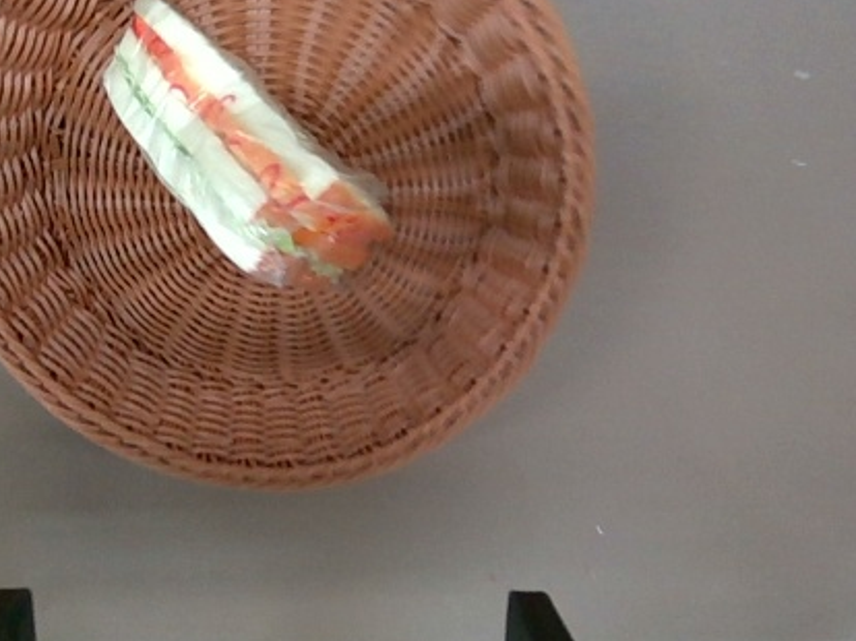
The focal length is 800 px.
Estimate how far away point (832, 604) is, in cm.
51.7
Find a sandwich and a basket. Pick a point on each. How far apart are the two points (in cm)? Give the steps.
Sandwich: at (245, 172), depth ≈ 28.5 cm
Basket: at (83, 358), depth ≈ 40.7 cm
Gap across the image ≈ 11.7 cm
Depth gap = 40.7 - 28.5 = 12.2 cm
Total distance = sqrt(gap across the image^2 + depth gap^2) = sqrt(11.7^2 + 12.2^2) = 16.9 cm
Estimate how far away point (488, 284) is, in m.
0.39
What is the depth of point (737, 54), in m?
0.37
